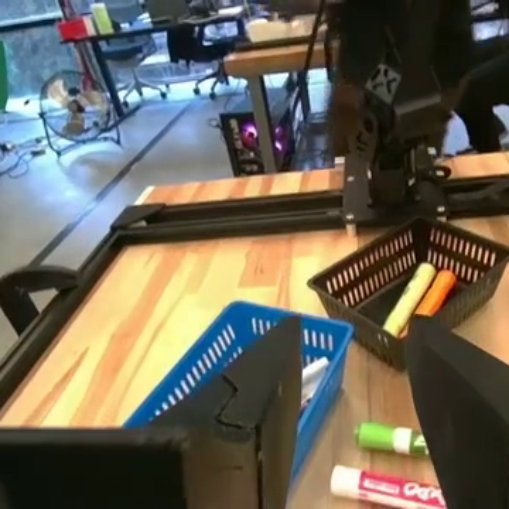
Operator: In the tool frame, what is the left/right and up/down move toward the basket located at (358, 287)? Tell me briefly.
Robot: Go 3 centimetres right and 12 centimetres down.
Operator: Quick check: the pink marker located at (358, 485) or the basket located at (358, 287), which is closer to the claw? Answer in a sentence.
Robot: Comparing distances from the fingertips to the pink marker located at (358, 485) and to the basket located at (358, 287), the shorter one belongs to the pink marker.
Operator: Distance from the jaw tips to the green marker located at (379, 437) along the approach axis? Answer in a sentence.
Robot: Measured along the approach axis, the fingertips are short of the green marker located at (379, 437) by 16 centimetres.
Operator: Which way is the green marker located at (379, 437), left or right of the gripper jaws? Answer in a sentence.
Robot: Compared with the jaws, the green marker located at (379, 437) is off to the right.
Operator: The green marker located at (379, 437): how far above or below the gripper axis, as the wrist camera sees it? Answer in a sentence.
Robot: In the tool frame, the up-or-down offset from the tool line to the green marker located at (379, 437) is 17 centimetres down.
